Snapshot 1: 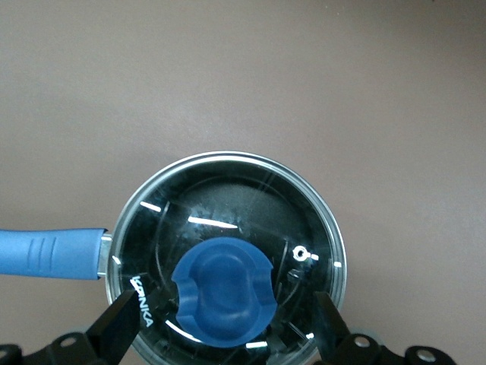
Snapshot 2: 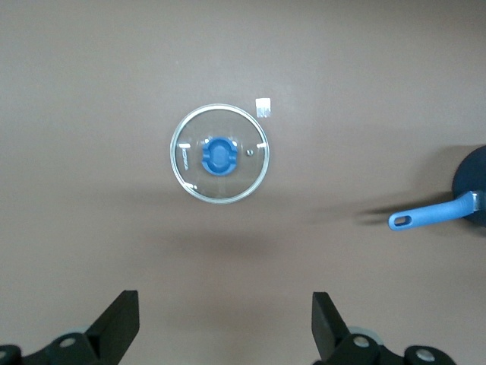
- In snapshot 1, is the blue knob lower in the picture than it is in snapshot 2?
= yes
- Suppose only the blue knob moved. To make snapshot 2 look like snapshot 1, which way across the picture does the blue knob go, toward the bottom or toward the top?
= toward the bottom
